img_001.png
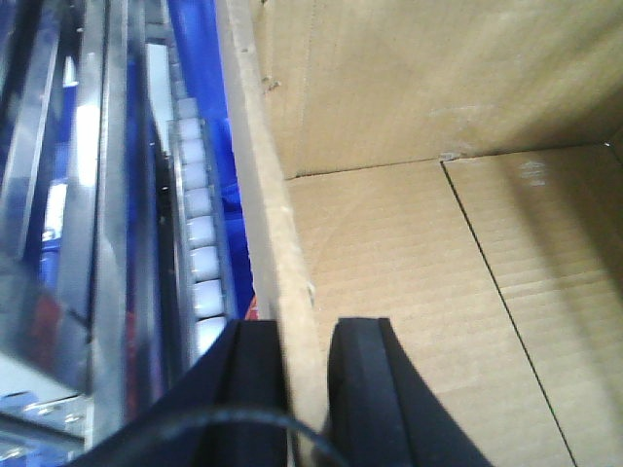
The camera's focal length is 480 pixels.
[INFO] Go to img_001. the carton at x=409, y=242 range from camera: 13.3 inches.
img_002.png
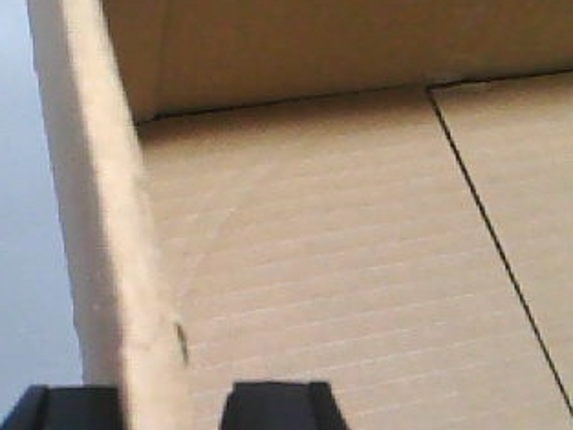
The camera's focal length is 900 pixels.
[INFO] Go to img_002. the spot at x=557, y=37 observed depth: 14.7 inches.
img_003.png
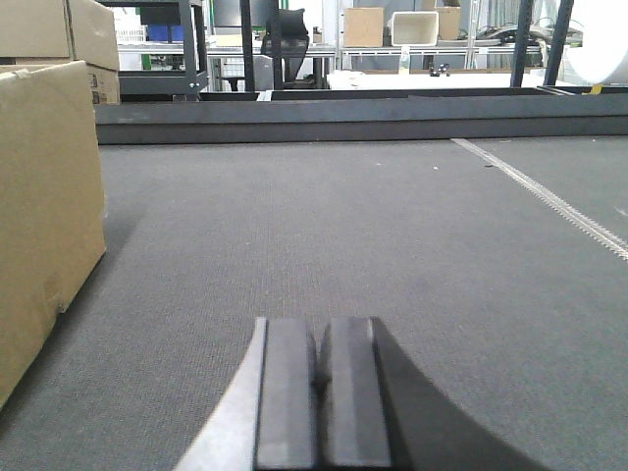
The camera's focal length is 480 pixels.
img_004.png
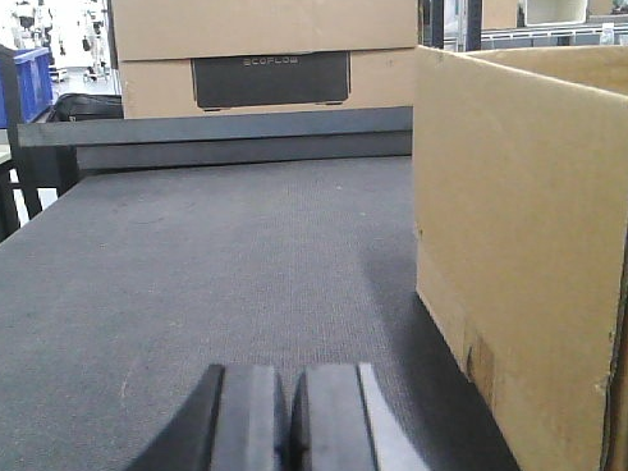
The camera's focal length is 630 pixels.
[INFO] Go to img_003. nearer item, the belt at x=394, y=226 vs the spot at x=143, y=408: The spot at x=143, y=408.
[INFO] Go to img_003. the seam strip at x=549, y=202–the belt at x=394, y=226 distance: 9.0 inches.
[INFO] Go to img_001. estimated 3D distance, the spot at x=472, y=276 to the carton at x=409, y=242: 1.9 inches.
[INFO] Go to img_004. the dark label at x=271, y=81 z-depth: 38.1 inches.
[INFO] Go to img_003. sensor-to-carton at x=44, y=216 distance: 14.0 inches.
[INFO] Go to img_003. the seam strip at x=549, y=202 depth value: 25.3 inches.
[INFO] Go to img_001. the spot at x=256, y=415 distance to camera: 3.1 inches.
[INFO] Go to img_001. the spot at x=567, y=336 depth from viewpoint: 12.3 inches.
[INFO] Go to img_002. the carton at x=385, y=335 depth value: 12.6 inches.
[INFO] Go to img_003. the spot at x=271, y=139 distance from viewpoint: 37.8 inches.
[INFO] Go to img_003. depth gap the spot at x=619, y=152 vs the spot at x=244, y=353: 20.6 inches.
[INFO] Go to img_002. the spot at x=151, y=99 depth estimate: 13.4 inches.
